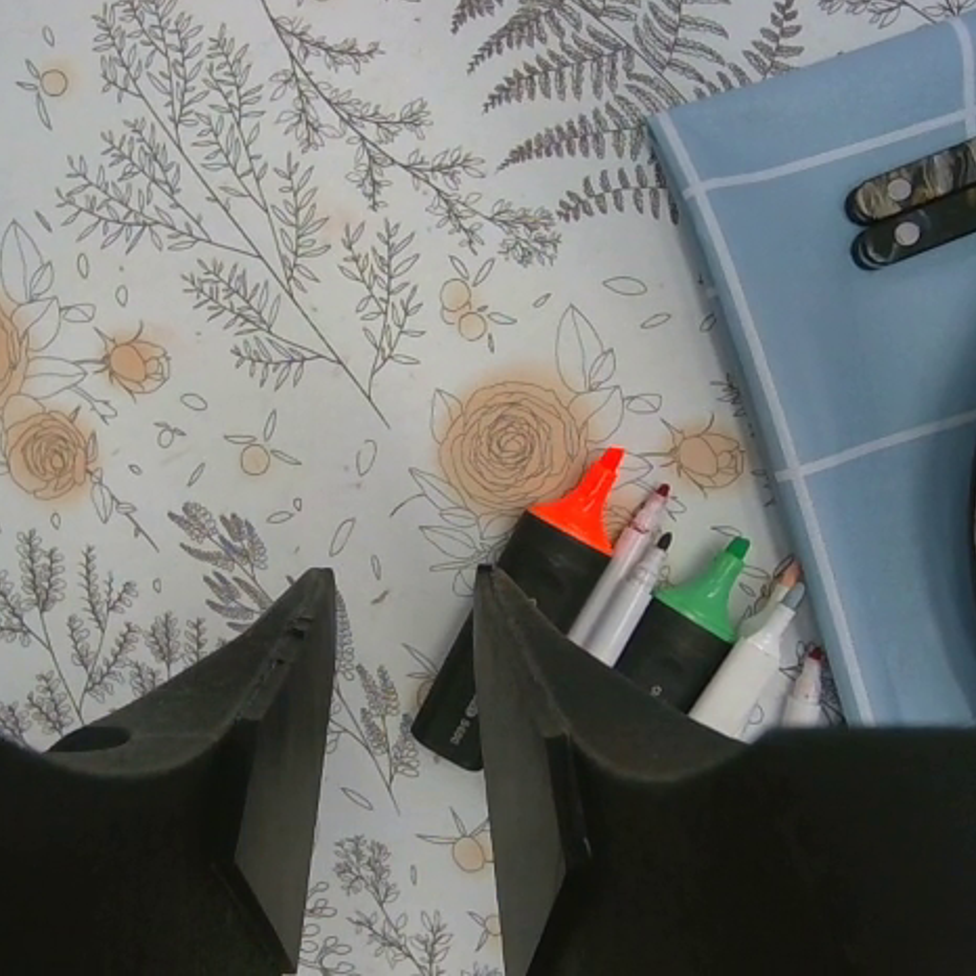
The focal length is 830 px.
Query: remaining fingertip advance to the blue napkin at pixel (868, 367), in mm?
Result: Still 91 millimeters.
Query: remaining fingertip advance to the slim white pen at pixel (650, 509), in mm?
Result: Still 63 millimeters.
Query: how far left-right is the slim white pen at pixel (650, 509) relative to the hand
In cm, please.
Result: Just about 6.9 centimeters right.
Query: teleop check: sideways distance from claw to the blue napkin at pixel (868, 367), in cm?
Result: Roughly 12.9 centimeters right.
